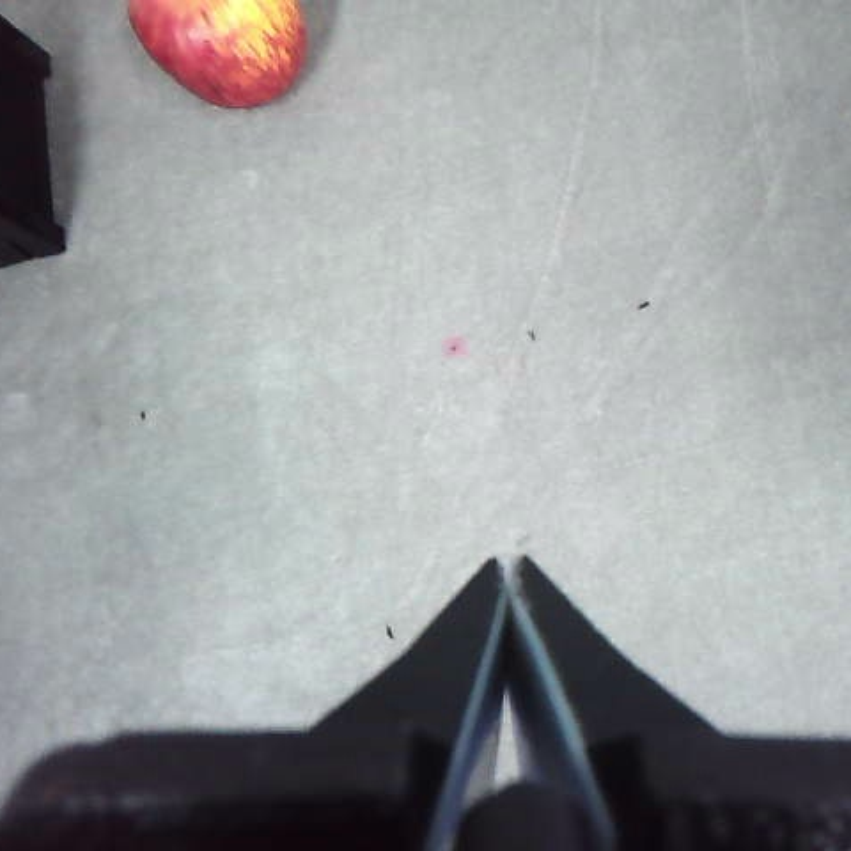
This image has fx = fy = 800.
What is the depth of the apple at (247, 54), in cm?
35.6
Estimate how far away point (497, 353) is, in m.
0.367
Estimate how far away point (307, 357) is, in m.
0.382
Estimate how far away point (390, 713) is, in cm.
8.2
